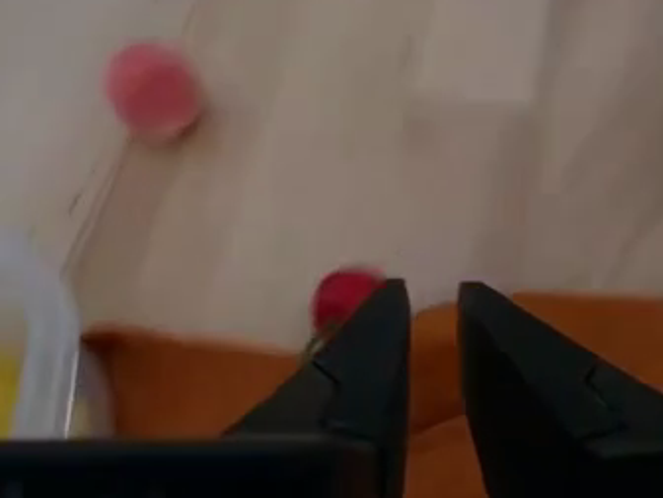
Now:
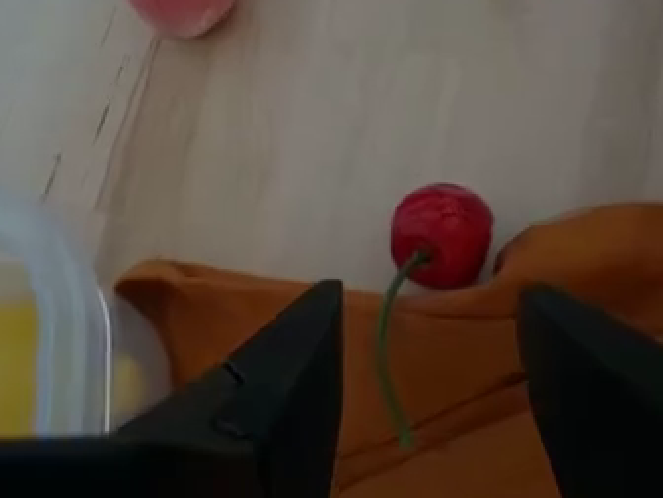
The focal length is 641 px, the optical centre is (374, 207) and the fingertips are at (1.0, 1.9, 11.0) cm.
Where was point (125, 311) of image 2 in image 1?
[84, 358]
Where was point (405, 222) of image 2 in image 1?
[327, 294]
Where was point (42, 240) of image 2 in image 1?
[41, 284]
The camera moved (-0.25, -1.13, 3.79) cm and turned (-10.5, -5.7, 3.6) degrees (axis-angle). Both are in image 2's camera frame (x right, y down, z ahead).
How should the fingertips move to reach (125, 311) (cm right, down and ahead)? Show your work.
Same point in image 1: (84, 358)
Lens distortion: small
Without the rotation = (84, 358) rotated by (10.5, 5.7, -3.6) degrees = (170, 249)
Parallax in y = 249 - 311 = -62 px
Pixels from centre = 249 - 207 = 42 px
Depth = (focal length * move down - pixels from centre * move ahead) / parallax = (641 * (-1.13) - 42 * 3.79) / (-62) = (-724.33 - 159.18) / (-62) = -883.51 / (-62) = 14.3 cm
Right of the camera = (x - centre x) * depth / focal length = (125 - 374) * 14.3 / 641 = -5.6 cm
Down from the camera = (y - centre y) * depth / focal length = (311 - 207) * 14.3 / 641 = 2.3 cm
From the fingertips = (right, down, depth) - fingertips = (-5.6, 2.3, 14.3) - (1.0, 1.9, 11.0) = (-6.6, 0.4, 3.3) cm
Would the fingertips close on that exact spot? no
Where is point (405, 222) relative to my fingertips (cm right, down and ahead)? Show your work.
Same point in image 1: (327, 294)
Lens distortion: small
Without the rotation = (327, 294) rotated by (10.5, 5.7, -3.6) degrees = (393, 177)
Parallax in y = 177 - 222 = -45 px
Pixels from centre = 177 - 207 = -30 px
Depth = (focal length * move down - pixels from centre * move ahead) / parallax = (641 * (-1.13) - (-30) * 3.79) / (-45) = (-724.33 - (-113.7)) / (-45) = -610.63 / (-45) = 13.6 cm
Right of the camera = (x - centre x) * depth / focal length = (405 - 374) * 13.6 / 641 = 0.7 cm
Down from the camera = (y - centre y) * depth / focal length = (222 - 207) * 13.6 / 641 = 0.3 cm
From the fingertips = (right, down, depth) - fingertips = (0.7, 0.3, 13.6) - (1.0, 1.9, 11.0) = (-0.3, -1.6, 2.6) cm
Would the fingertips close on that exact spot? no
